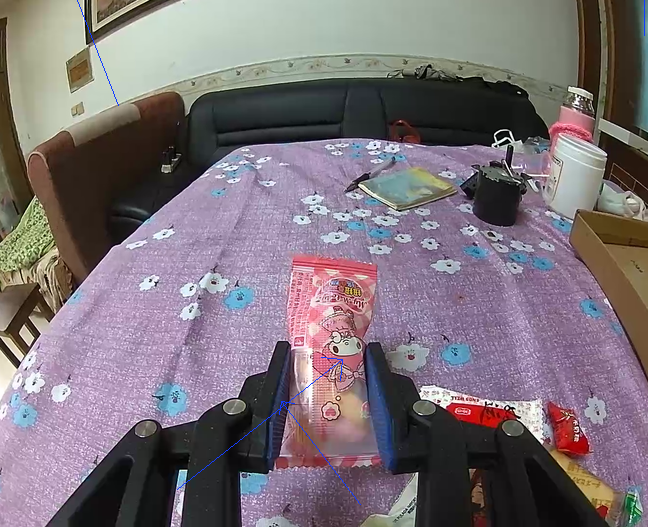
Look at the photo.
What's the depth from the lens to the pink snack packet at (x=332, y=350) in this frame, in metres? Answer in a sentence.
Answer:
It's roughly 0.108 m from the lens.
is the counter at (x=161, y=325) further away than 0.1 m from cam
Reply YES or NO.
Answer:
YES
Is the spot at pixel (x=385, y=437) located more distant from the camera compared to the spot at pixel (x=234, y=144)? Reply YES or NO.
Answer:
NO
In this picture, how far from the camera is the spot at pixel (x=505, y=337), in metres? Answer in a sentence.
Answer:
It's 0.177 m away.
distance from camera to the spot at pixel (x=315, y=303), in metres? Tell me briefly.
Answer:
Somewhere near 0.124 m.
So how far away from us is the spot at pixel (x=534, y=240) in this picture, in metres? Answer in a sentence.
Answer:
The depth is 0.264 m.
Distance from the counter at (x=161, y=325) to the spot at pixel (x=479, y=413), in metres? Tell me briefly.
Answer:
roughly 0.220 m
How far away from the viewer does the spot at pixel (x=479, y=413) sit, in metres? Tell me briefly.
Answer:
About 0.126 m from the camera.
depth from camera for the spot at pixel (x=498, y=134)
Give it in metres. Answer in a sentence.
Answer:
The depth is 1.122 m.
